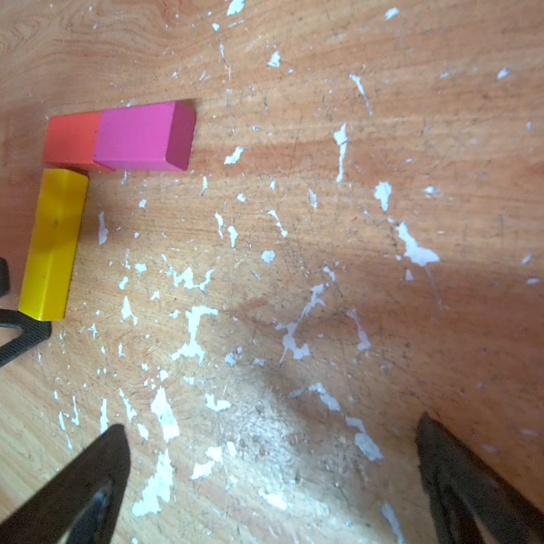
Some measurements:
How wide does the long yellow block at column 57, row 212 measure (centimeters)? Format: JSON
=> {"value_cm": 3}
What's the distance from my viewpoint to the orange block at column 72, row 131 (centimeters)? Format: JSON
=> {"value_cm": 19}
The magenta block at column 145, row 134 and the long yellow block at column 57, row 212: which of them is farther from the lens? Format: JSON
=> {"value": "long yellow block"}
